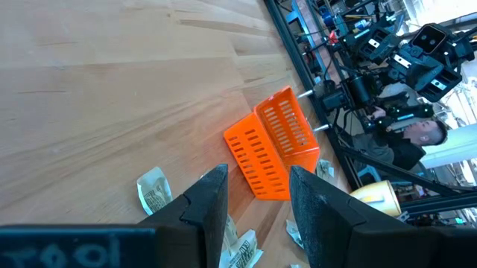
- axial distance tip to the orange bin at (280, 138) (mm): 266
- required lateral move for the orange bin: right
